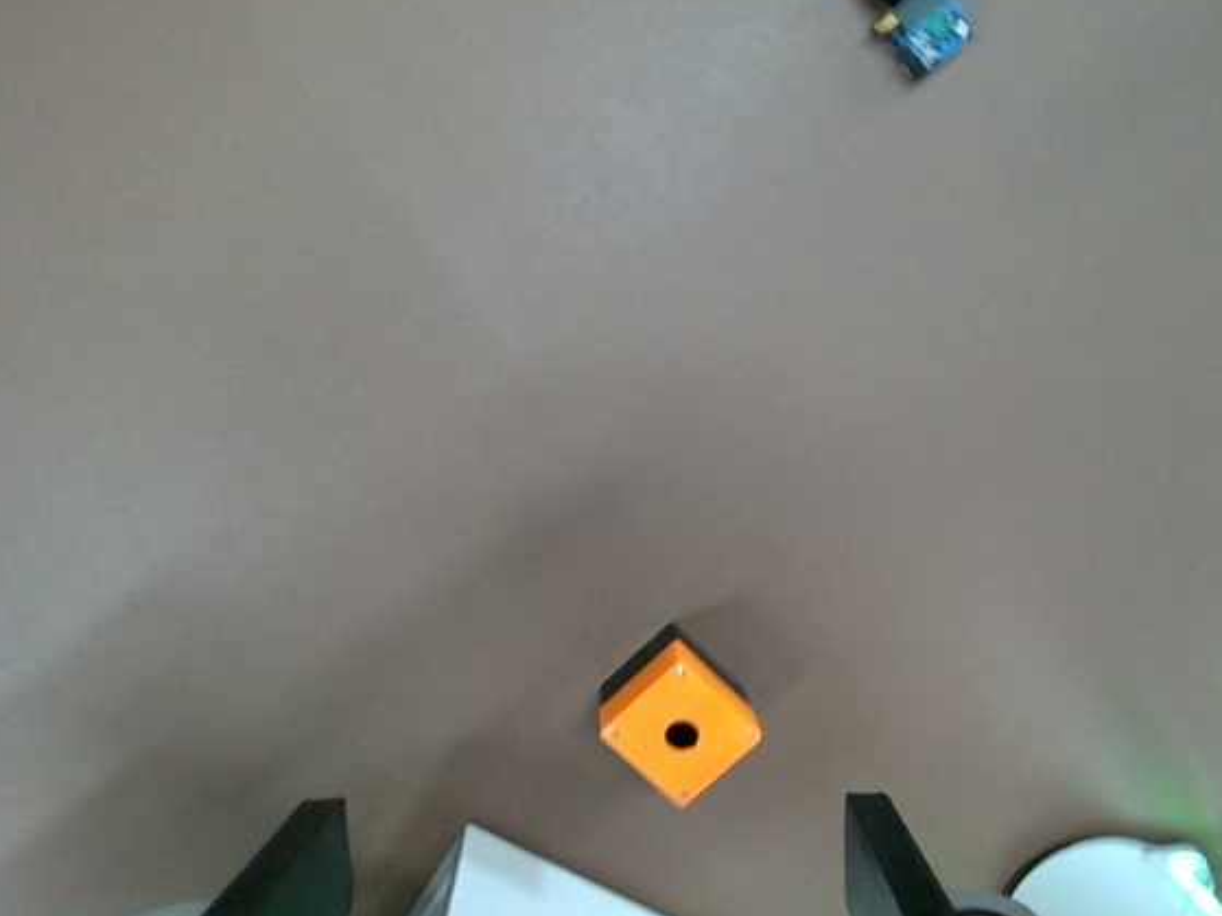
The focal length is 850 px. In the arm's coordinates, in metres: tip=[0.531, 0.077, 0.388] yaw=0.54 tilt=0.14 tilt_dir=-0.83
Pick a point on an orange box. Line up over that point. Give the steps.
Orange box: pixel (674, 718)
Spot straight below the gripper: (611, 443)
Error right in the picture ≈ 0.036 m
Error up in the picture ≈ -0.164 m
Picture right, in the arm's axes = (cos(yaw), sin(yaw)) = (cos(0.54), sin(0.54)) = (0.858, 0.514)
Picture up, in the arm's axes = (-sin(yaw), cos(yaw)) = (-0.514, 0.858)
Move = error right · picture right + error up · picture up = 0.036 · (0.858, 0.514) + (-0.164) · (-0.514, 0.858) = (0.115, -0.122) m
Goal = tip + move = (0.531, 0.077) + (0.115, -0.122) = (0.646, -0.045) m
Length of the move = √(0.115² + (-0.122)²) = 0.168 m
Lined up before the move (within 0.02 m)? 0.168 ≥ 0.02, so no
